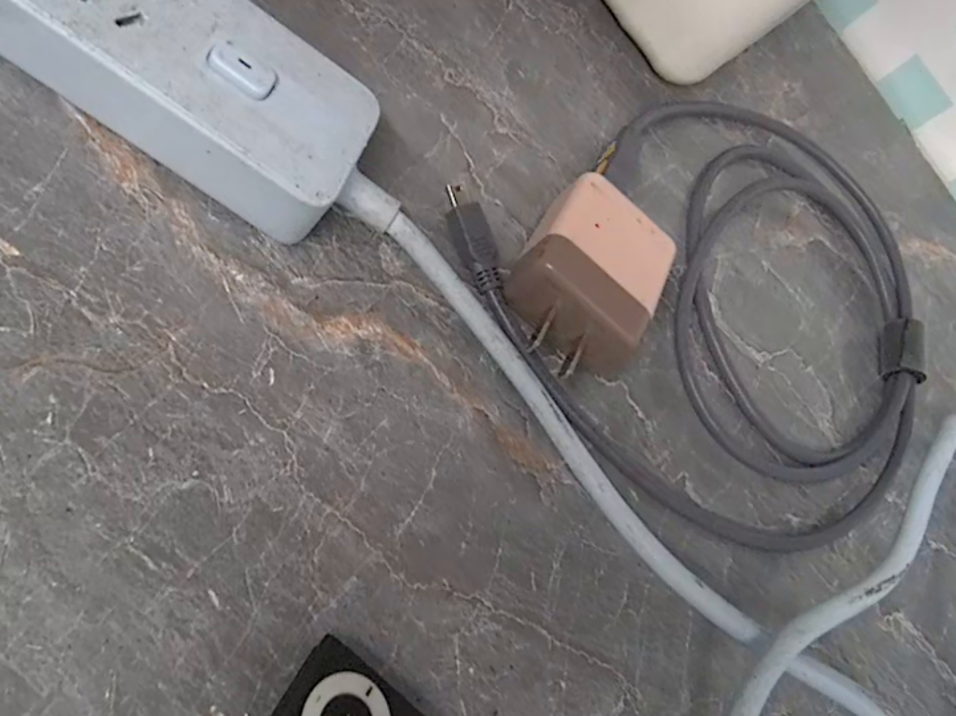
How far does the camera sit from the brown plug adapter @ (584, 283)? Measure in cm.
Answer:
26.8 centimeters
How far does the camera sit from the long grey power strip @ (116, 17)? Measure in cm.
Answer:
22.8 centimeters
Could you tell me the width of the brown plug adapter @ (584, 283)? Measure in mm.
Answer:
44 millimeters
